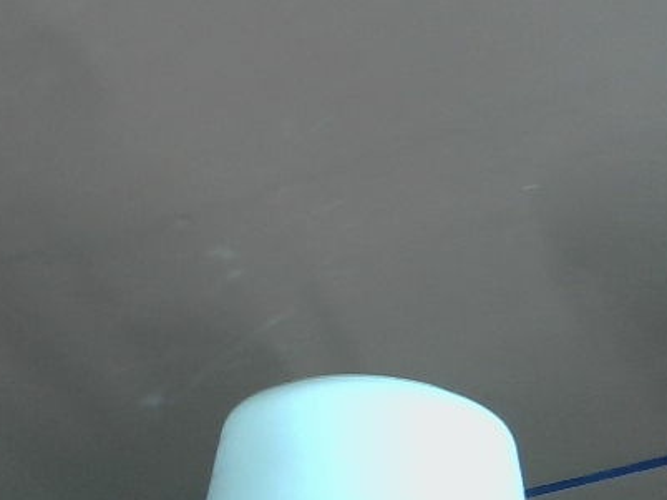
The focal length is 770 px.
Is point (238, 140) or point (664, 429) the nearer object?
point (238, 140)

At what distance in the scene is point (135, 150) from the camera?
232mm

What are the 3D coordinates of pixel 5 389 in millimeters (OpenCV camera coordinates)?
(-131, 56, 306)

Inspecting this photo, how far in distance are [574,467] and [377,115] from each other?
239mm

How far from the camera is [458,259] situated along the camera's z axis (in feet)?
0.919

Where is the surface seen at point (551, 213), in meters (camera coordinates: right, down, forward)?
(0.075, -0.013, 0.268)

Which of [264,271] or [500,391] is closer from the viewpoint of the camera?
[264,271]

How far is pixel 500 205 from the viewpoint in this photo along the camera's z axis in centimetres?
26.3

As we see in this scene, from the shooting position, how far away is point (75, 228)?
251 millimetres

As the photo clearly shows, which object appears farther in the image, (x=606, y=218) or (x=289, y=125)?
(x=606, y=218)

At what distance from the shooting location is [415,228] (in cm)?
26.7

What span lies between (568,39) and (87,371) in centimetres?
21.3

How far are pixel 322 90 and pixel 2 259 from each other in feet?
0.409

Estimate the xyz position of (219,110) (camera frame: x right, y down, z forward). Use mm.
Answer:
(-34, -41, 225)

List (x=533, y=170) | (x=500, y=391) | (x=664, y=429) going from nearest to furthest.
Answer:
(x=533, y=170)
(x=500, y=391)
(x=664, y=429)

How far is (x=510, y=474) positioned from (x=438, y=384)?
0.192 metres

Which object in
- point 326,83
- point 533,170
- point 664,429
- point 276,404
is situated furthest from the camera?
point 664,429

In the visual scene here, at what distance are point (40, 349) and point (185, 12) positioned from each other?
0.502 ft

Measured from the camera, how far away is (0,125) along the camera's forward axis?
22.0 centimetres

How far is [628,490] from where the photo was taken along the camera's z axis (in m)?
0.411

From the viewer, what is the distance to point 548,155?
0.250m

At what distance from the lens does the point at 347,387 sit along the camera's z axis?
0.140m

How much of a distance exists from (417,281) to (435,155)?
58 mm
